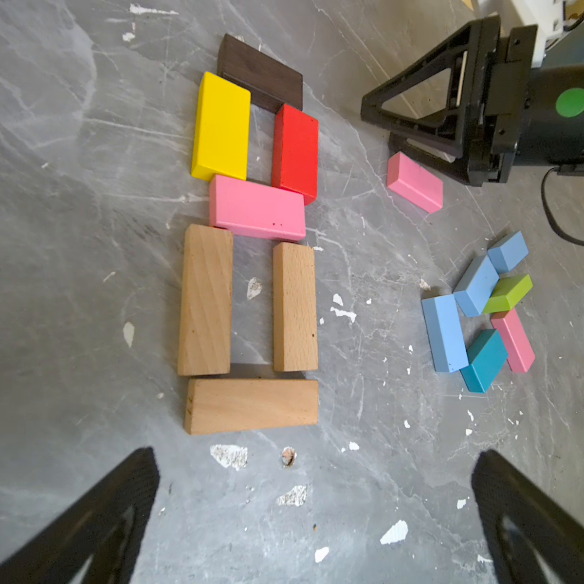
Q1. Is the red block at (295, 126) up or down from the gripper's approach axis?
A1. up

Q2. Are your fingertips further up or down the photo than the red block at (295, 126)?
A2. down

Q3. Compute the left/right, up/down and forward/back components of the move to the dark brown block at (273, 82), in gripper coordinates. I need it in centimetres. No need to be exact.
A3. 3 cm to the left, 10 cm up, 20 cm forward

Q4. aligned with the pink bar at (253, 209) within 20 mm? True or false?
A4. false

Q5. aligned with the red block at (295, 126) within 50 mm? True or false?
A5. false

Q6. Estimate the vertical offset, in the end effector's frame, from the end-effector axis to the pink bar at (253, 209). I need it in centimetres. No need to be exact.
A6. 4 cm up

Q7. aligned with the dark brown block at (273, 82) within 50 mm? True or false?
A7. false

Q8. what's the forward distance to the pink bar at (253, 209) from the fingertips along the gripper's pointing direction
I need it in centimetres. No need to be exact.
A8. 13 cm

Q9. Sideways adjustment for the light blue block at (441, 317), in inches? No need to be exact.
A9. 4 in to the right

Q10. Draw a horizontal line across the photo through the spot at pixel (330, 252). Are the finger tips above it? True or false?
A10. false

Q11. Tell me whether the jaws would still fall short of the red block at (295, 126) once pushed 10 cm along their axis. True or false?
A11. true

